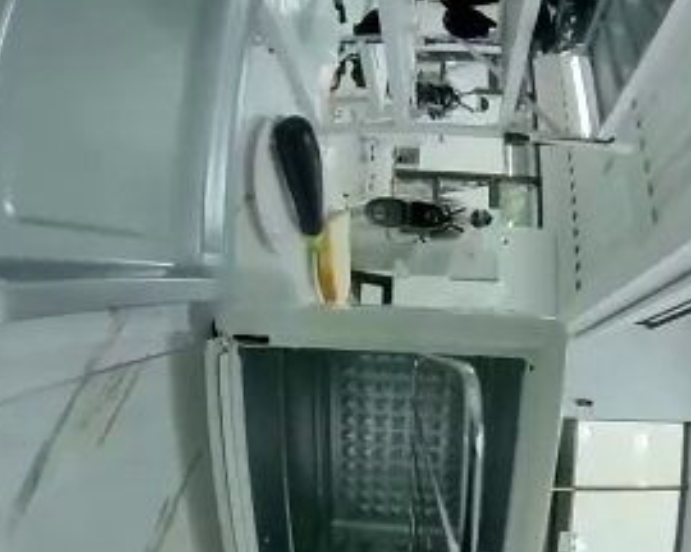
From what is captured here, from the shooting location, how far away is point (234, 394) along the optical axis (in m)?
0.287

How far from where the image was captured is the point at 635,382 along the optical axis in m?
3.766

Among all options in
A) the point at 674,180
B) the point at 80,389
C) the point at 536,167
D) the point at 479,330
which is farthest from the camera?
the point at 536,167

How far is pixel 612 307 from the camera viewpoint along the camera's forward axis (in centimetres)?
309.9

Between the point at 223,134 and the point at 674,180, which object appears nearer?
the point at 223,134

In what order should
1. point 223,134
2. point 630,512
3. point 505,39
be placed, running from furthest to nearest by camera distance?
point 630,512 → point 505,39 → point 223,134

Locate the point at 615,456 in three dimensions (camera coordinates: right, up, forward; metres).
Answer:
(3.322, -2.152, 3.674)

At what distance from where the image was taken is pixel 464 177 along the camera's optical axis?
539.3 cm

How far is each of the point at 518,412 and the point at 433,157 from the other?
575.3cm

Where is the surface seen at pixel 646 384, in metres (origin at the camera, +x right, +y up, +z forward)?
(3.681, -1.210, 3.721)

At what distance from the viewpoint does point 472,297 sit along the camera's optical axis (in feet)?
14.384

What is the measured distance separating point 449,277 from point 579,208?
6.423ft

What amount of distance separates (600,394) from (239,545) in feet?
16.062

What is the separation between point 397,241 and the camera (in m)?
4.371

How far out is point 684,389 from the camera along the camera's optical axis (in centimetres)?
356.1

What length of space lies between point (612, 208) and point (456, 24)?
2792mm

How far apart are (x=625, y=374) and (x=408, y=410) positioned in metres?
4.798

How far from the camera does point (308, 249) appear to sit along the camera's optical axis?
52.8 cm

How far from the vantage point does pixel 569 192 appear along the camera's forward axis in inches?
188.19

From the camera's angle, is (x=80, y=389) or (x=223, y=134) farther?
(x=223, y=134)

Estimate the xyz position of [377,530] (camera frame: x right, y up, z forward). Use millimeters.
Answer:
(35, -369, 486)

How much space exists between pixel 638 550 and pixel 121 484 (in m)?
5.805

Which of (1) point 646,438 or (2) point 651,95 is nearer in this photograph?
(2) point 651,95
